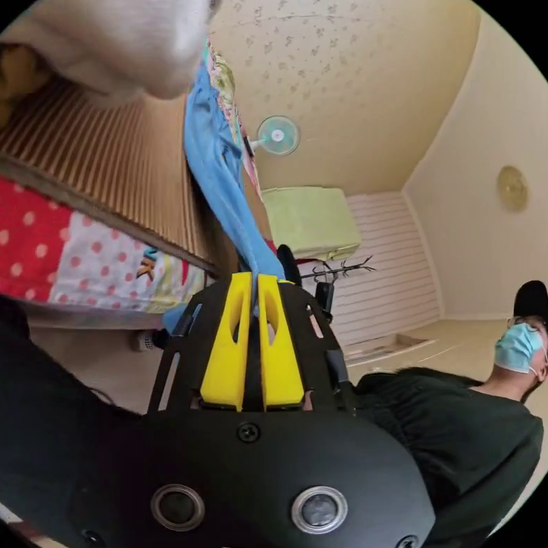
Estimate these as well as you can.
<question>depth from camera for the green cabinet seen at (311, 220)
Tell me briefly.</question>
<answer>That's 9.3 feet.</answer>
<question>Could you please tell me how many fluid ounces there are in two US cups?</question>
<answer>There are 16 US fluid ounces in two US cups.</answer>
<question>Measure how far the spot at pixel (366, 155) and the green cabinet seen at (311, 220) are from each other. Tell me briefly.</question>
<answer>About 4.1 feet.</answer>
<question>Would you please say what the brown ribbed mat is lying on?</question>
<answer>The brown ribbed mat is lying on the bed, on top of a colourful polka-dot cover.</answer>
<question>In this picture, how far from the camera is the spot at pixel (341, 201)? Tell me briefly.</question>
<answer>Estimated at 9.6 feet.</answer>
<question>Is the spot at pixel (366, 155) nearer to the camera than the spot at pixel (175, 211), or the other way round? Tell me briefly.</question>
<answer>Going with the spot at pixel (175, 211).</answer>
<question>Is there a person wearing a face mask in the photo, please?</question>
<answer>Yes, there is.</answer>
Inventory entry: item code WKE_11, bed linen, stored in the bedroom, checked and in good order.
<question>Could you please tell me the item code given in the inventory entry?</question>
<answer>The item code in the entry is WKE_11.</answer>
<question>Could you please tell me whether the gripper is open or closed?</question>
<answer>The gripper looks nearly closed, with only a narrow gap between its fingers.</answer>
